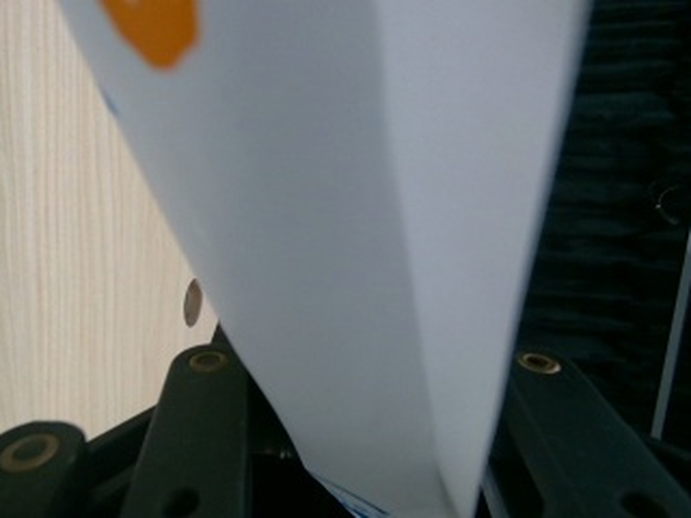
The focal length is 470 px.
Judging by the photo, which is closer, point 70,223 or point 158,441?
point 158,441

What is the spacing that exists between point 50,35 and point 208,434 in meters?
0.26

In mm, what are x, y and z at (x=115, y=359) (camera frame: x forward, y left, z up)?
(319, 163, -71)

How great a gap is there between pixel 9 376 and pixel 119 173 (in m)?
0.14

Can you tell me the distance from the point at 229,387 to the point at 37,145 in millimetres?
225

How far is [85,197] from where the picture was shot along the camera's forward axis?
0.880 feet

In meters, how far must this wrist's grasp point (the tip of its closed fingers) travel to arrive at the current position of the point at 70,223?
0.21

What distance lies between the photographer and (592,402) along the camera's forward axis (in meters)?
0.07

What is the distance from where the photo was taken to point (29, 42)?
0.21 m

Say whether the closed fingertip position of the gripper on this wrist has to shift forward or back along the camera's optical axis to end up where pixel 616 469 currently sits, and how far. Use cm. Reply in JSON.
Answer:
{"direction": "back", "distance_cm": 5.6}

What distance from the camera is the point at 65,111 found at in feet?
0.80

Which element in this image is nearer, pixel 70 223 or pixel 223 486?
pixel 223 486

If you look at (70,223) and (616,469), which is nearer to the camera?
(616,469)

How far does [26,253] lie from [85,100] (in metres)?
0.10

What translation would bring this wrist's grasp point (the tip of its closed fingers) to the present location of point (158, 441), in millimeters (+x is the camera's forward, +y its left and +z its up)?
(-56, 22, -16)

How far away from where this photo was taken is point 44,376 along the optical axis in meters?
0.24

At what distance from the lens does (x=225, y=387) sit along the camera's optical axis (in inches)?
2.66

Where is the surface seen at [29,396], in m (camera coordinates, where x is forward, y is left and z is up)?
(0.233, 0.167, -0.073)

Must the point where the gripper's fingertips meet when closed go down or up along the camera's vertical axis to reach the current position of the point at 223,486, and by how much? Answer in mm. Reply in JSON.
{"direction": "down", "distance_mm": 19}

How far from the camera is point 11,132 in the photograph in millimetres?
208

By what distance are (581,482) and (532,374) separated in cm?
2.0

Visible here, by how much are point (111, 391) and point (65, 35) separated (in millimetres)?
228

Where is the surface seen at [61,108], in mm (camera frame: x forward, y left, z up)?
(241, 154, 82)

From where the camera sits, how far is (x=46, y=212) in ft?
0.77

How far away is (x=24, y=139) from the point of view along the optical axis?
216 millimetres
